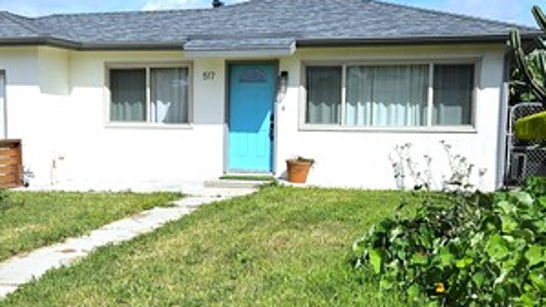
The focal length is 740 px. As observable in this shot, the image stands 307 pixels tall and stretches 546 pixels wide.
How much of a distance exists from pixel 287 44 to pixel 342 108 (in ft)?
5.52

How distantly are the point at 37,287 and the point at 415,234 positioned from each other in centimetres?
315

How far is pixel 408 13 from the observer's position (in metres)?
15.3

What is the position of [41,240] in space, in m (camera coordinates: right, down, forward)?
(-2.63, 0.98, 8.11)

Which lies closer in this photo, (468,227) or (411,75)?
(468,227)

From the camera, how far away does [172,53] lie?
14677 mm

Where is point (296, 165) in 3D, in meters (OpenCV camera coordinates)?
(0.42, 0.23, 13.77)

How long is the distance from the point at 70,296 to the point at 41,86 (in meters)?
9.30

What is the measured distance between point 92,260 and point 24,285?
3.31 ft

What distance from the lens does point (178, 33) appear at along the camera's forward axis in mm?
15259

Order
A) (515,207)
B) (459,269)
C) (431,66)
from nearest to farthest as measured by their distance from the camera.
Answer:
(459,269), (515,207), (431,66)

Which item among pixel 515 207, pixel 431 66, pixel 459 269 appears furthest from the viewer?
pixel 431 66

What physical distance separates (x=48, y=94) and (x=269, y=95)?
439 centimetres

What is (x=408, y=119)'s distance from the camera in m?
14.0

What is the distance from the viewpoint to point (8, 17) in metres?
16.0

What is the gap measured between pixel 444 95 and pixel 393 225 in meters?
7.94

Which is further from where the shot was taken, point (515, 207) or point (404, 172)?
point (404, 172)

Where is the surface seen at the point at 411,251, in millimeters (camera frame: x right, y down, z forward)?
(1098, 784, 5957)

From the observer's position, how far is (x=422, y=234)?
19.7 feet

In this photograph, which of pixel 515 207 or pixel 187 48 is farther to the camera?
pixel 187 48

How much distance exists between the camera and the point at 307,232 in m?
8.23

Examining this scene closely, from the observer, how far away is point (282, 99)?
1422cm

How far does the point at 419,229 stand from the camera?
20.3 feet
